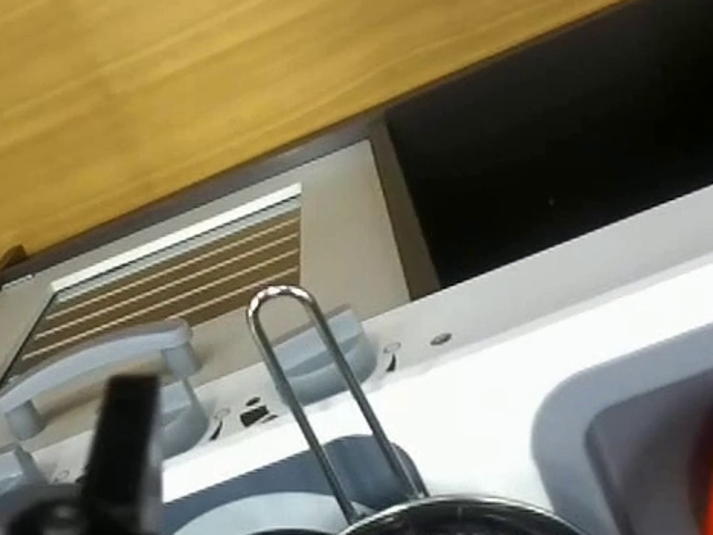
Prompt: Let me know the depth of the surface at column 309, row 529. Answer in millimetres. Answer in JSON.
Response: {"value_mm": 374}

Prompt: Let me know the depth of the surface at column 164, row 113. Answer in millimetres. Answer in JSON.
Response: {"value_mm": 836}

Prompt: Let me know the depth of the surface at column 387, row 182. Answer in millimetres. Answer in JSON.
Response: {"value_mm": 637}

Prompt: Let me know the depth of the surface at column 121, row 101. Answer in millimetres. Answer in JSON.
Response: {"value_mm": 832}

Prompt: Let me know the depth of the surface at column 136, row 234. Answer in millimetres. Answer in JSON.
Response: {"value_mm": 783}

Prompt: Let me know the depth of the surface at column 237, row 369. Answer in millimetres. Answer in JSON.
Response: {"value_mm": 456}

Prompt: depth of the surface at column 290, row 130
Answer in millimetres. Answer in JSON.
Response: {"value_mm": 843}

